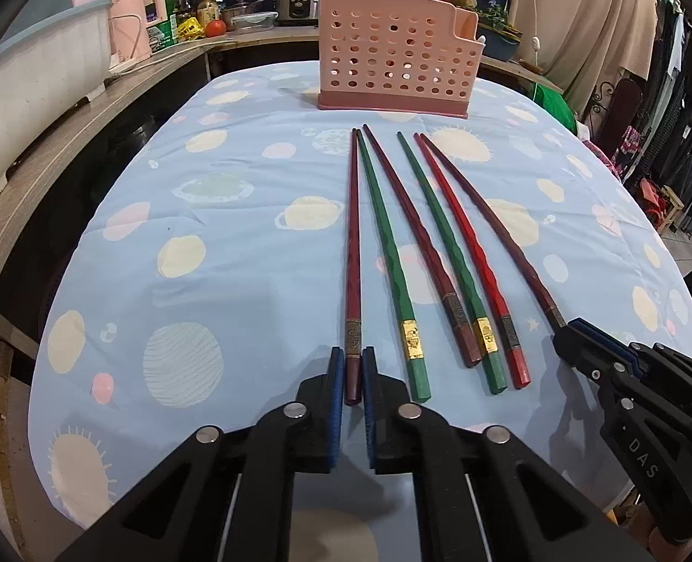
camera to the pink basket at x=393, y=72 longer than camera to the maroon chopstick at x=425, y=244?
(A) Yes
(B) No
A
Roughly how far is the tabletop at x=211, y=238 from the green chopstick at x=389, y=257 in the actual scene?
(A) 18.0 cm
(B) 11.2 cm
B
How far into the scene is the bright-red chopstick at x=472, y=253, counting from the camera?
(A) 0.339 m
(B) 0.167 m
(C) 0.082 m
B
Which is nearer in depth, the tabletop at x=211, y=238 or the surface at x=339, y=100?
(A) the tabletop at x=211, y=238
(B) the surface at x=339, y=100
A
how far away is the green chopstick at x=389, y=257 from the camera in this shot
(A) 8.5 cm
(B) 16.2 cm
B
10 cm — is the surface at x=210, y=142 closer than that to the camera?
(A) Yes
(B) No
B
